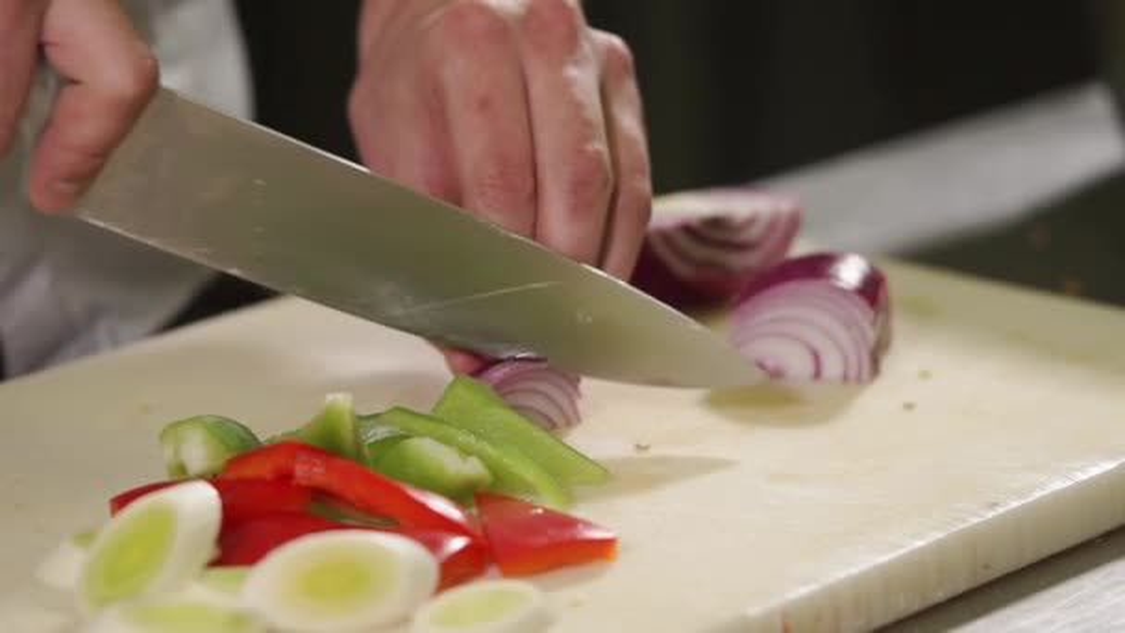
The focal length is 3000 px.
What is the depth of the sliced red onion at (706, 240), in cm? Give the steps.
Endpoints: (641, 247), (791, 247)
Physical span ≈ 5.0 cm
Apparent span = 791 − 641 = 150 px
Depth = focal length × physical span ÷ apparent span = 3000 × 5.0 ÷ 150 = 100.0 cm
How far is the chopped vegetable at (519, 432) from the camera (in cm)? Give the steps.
Endpoints: (443, 392), (607, 475)
Physical span ≈ 5.2 cm
Apparent span = √((607 − 443)² + (475 − 392)²) = 184 px
Depth = focal length × physical span ÷ apparent span = 3000 × 5.2 ÷ 184 = 84.8 cm
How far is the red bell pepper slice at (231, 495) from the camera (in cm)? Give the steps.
Endpoints: (110, 501), (312, 501)
Physical span ≈ 5.4 cm
Apparent span = 312 − 110 = 202 px
Depth = focal length × physical span ÷ apparent span = 3000 × 5.4 ÷ 202 = 80.2 cm
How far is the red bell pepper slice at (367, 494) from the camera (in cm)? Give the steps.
Endpoints: (226, 463), (479, 529)
Physical span ≈ 6.9 cm
Apparent span = √((479 − 226)² + (529 − 463)²) = 261 px
Depth = focal length × physical span ÷ apparent span = 3000 × 6.9 ÷ 261 = 79.3 cm
